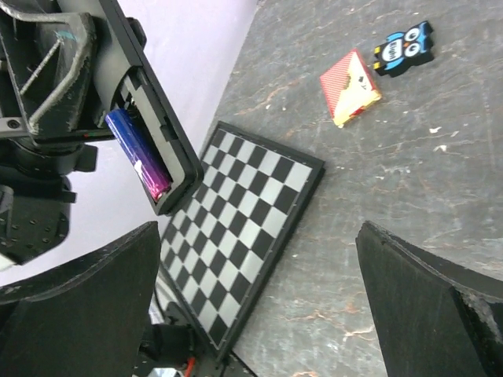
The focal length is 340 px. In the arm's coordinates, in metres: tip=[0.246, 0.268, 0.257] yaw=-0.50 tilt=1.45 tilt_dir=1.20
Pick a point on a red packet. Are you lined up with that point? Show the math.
Red packet: pixel (350, 86)
Where the gripper would land if lowered vertically: (455, 303)
Error right in the image ≈ -0.050 m
Error up in the image ≈ 0.281 m
Image right, in the arm's axes = (cos(yaw), sin(yaw)) = (cos(-0.50), sin(-0.50)) = (0.878, -0.479)
Image up, in the arm's axes = (-sin(yaw), cos(yaw)) = (0.479, 0.878)
Move = error right × image right + error up × image up = -0.050 × (0.878, -0.479) + 0.281 × (0.479, 0.878) = (0.091, 0.271) m
New position = tip + move = (0.246, 0.268) + (0.091, 0.271) = (0.337, 0.539) m
Length of the move = √(0.091² + 0.271²) = 0.286 m
Lined up (within 0.02 m)? 0.286 ≥ 0.02, so no
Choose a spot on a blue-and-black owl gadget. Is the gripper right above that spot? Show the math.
Blue-and-black owl gadget: pixel (402, 49)
Where the gripper would land if lowered vertically: (455, 303)
Error right in the image ≈ 0.024 m (as if seen from straight overhead; perspective puts the point's pixel left of the landing spot)
Error up in the image ≈ 0.291 m
Image right, in the arm's axes = (cos(yaw), sin(yaw)) = (cos(-0.50), sin(-0.50)) = (0.878, -0.479)
Image up, in the arm's axes = (-sin(yaw), cos(yaw)) = (0.479, 0.878)
Move = error right × image right + error up × image up = 0.024 × (0.878, -0.479) + 0.291 × (0.479, 0.878) = (0.160, 0.244) m
New position = tip + move = (0.246, 0.268) + (0.160, 0.244) = (0.406, 0.512) m
Length of the move = √(0.160² + 0.244²) = 0.292 m
Lined up (within 0.02 m)? 0.292 ≥ 0.02, so no
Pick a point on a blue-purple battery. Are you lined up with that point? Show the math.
Blue-purple battery: pixel (137, 153)
Where the gripper would land if lowered vertically: (455, 303)
Error right in the image ≈ -0.021 m
Error up in the image ≈ 0.025 m
Image right, in the arm's axes = (cos(yaw), sin(yaw)) = (cos(-0.50), sin(-0.50)) = (0.878, -0.479)
Image up, in the arm's axes = (-sin(yaw), cos(yaw)) = (0.479, 0.878)
Move = error right × image right + error up × image up = -0.021 × (0.878, -0.479) + 0.025 × (0.479, 0.878) = (-0.006, 0.032) m
New position = tip + move = (0.246, 0.268) + (-0.006, 0.032) = (0.240, 0.300) m
Length of the move = √((-0.006)² + 0.032²) = 0.033 m
Lined up (within 0.02 m)? 0.033 ≥ 0.02, so no
